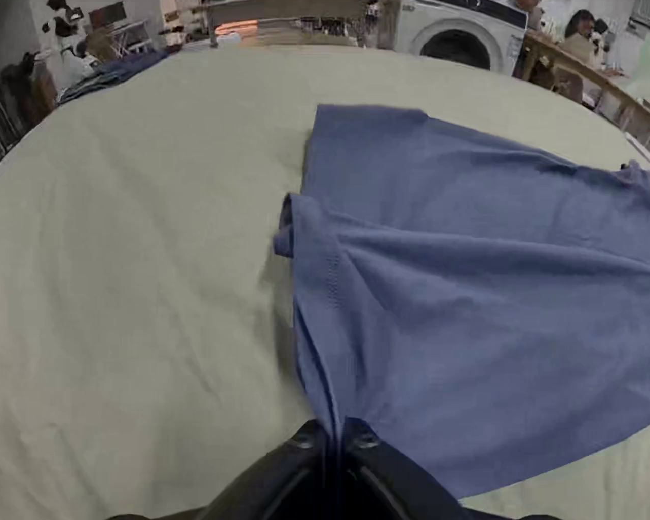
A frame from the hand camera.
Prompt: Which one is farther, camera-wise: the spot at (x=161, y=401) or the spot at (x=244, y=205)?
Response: Ranking the spot at (x=161, y=401) and the spot at (x=244, y=205) by depth, the farther comes out as the spot at (x=244, y=205).

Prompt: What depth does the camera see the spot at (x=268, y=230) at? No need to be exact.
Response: In this image, the depth of the spot at (x=268, y=230) is roughly 20 centimetres.

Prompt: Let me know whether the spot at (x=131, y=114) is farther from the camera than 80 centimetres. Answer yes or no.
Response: no

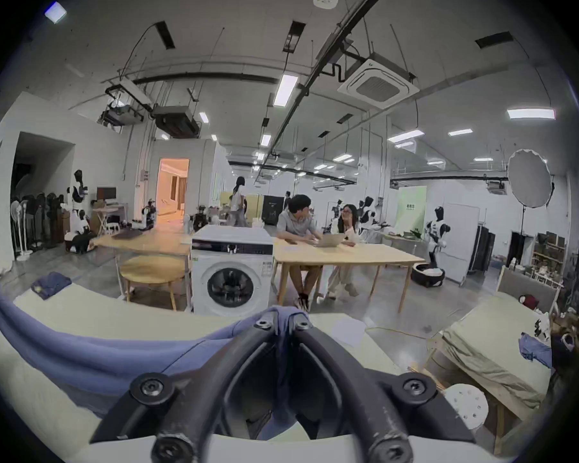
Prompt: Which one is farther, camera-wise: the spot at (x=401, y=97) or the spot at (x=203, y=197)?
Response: Ranking the spot at (x=401, y=97) and the spot at (x=203, y=197) by depth, the farther comes out as the spot at (x=203, y=197).

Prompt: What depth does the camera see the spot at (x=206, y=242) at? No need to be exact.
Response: In this image, the depth of the spot at (x=206, y=242) is roughly 114 centimetres.

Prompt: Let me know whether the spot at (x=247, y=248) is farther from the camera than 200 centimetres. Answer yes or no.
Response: no

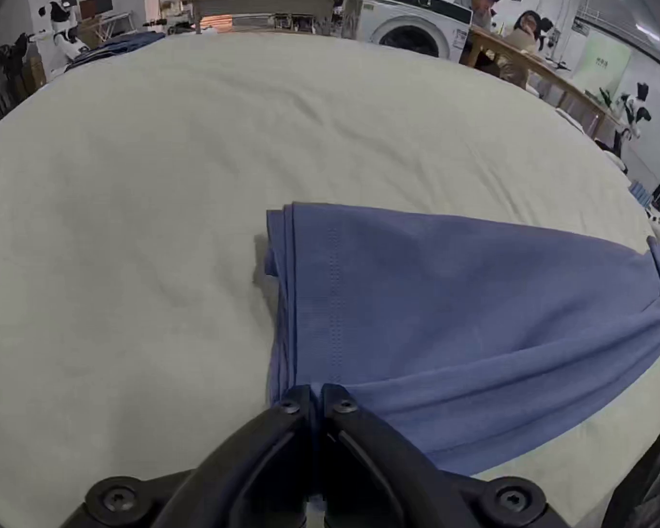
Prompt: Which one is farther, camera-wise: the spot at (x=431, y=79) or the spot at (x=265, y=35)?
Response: Ranking the spot at (x=431, y=79) and the spot at (x=265, y=35) by depth, the farther comes out as the spot at (x=265, y=35).

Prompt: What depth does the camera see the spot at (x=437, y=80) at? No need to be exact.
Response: In this image, the depth of the spot at (x=437, y=80) is roughly 48 centimetres.

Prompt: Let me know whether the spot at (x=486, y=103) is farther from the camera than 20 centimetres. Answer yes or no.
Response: yes

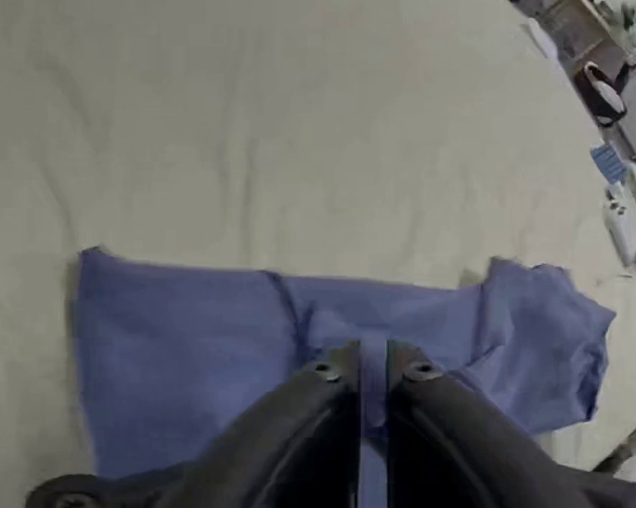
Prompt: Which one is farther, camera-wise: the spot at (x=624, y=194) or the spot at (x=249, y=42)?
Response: Ranking the spot at (x=624, y=194) and the spot at (x=249, y=42) by depth, the farther comes out as the spot at (x=624, y=194).

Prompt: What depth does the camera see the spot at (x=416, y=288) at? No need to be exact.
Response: In this image, the depth of the spot at (x=416, y=288) is roughly 28 centimetres.

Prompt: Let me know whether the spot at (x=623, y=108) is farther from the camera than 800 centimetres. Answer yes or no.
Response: no

